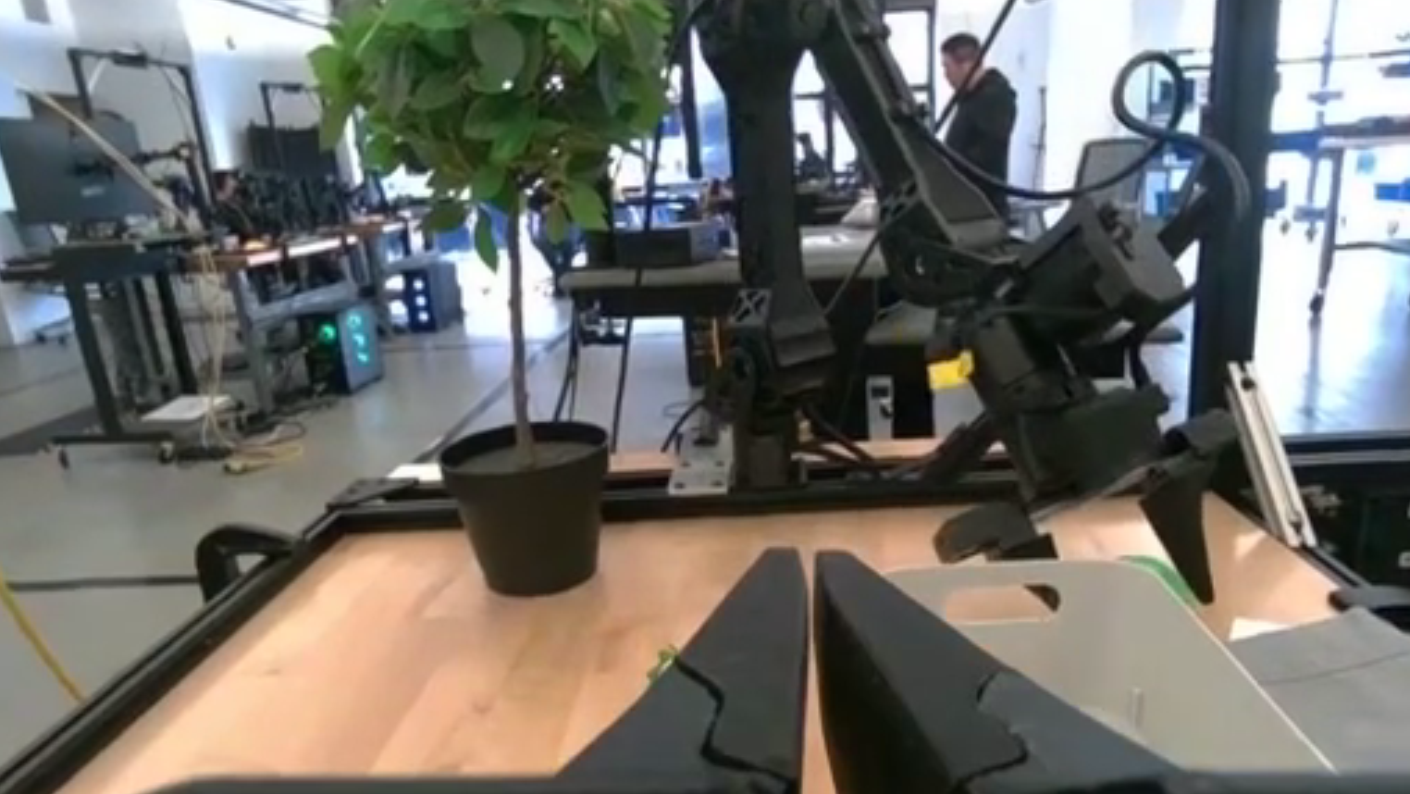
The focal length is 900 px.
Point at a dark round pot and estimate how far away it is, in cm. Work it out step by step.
Location: (531, 506)
Endpoints: (459, 509), (598, 509)
Size in the image = 598 − 459 = 139 px
Physical size ≈ 9.3 cm
Depth = focal length × physical size ÷ size in the image = 900 × 9.3 ÷ 139 = 60.2 cm
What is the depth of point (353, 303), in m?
4.875
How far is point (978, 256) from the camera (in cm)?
52.9
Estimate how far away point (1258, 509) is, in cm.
67.0
